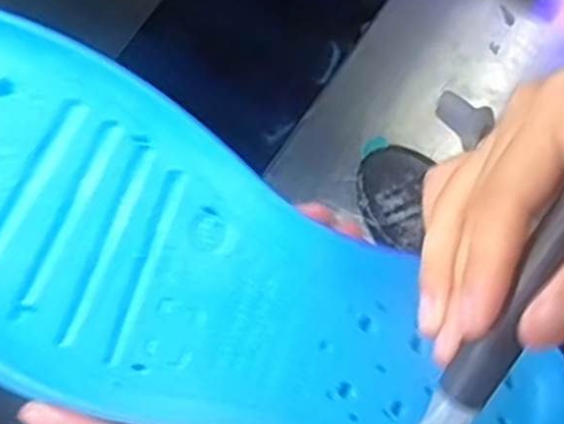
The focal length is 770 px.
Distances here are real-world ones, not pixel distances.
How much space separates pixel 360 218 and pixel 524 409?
390mm

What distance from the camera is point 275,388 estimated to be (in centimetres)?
26.4

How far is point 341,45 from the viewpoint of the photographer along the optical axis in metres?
0.844

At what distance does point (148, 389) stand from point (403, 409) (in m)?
0.096

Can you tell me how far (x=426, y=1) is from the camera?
0.753 m

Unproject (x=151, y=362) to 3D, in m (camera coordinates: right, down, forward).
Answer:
(-0.042, 0.049, 0.251)

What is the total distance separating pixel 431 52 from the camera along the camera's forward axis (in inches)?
29.30

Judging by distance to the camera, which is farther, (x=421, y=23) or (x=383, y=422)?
(x=421, y=23)

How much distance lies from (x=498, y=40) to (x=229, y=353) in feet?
1.887

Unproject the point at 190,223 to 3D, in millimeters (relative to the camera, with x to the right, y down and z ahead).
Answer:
(-31, 4, 265)

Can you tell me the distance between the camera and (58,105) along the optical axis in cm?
25.0

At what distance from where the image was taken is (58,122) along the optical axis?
25.0 cm

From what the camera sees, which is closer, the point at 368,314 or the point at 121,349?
the point at 121,349

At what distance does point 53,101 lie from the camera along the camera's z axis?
0.817 feet

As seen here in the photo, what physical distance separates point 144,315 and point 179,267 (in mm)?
20

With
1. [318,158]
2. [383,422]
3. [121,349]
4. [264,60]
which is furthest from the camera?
[264,60]

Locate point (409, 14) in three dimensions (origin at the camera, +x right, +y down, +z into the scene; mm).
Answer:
(122, -187, 745)

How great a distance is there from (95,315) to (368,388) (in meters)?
0.101

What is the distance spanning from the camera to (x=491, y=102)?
0.717 metres

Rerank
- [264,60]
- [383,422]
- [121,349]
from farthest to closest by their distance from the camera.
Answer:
[264,60], [383,422], [121,349]

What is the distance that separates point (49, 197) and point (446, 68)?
21.93 inches

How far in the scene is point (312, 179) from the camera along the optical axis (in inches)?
27.61

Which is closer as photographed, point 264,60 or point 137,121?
point 137,121
